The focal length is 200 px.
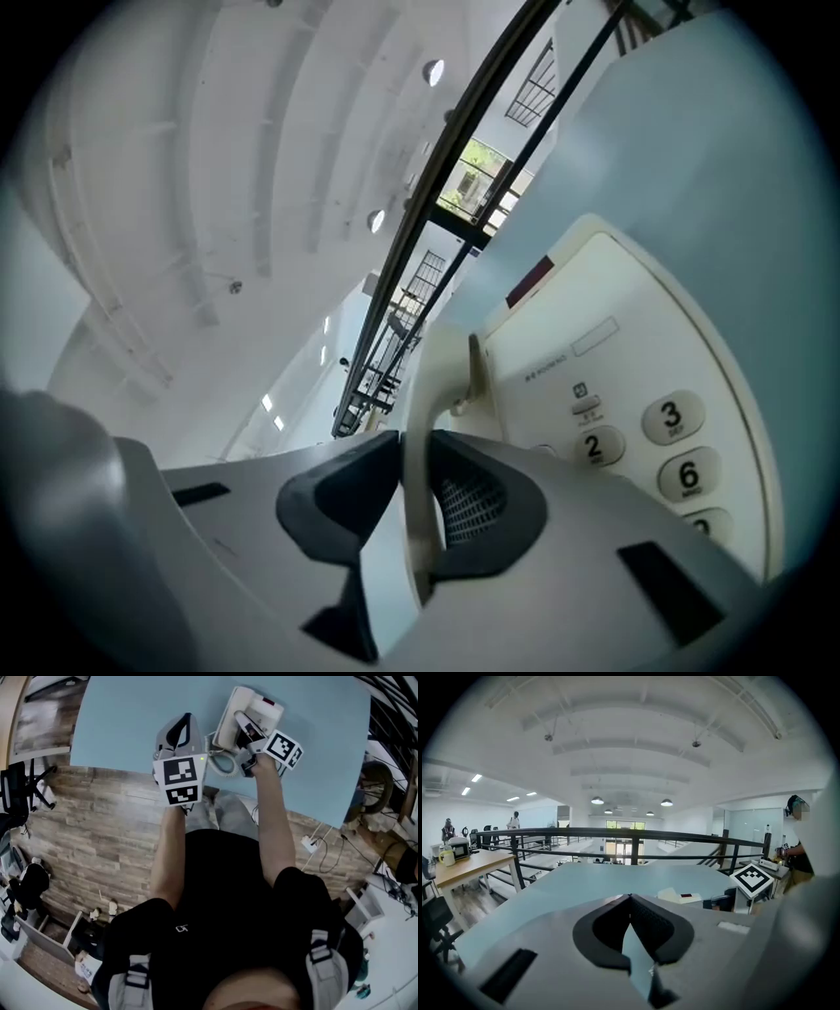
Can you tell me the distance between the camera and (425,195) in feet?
1.925

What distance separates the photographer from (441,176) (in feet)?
1.822

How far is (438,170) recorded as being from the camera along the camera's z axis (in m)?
0.526
